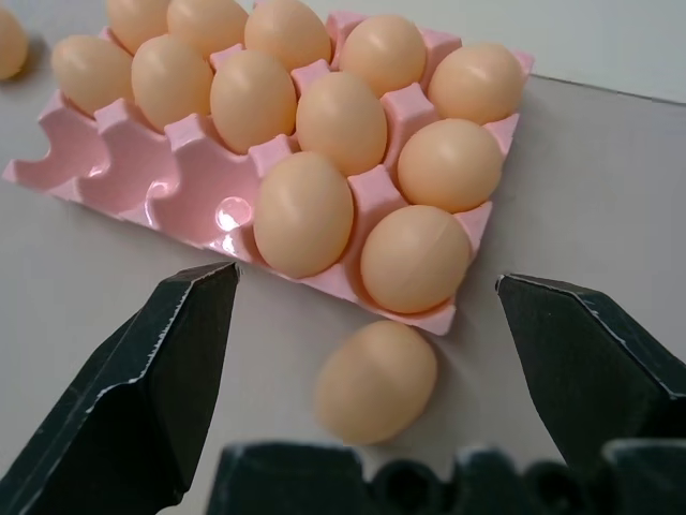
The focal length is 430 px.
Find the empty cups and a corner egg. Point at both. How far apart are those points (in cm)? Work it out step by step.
Empty cups: at (130, 173), depth ≈ 21.6 cm
Corner egg: at (375, 380), depth ≈ 14.7 cm
Offset in the image plane ≈ 14.7 cm
Depth offset = 21.6 − 14.7 = 6.9 cm
Straight-line distance = √(offset in the image plane² + depth offset²) = √(14.7² + 6.9²) = 16.2 cm
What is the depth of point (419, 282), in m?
0.153
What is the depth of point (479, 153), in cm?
16.2
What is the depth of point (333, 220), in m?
0.157
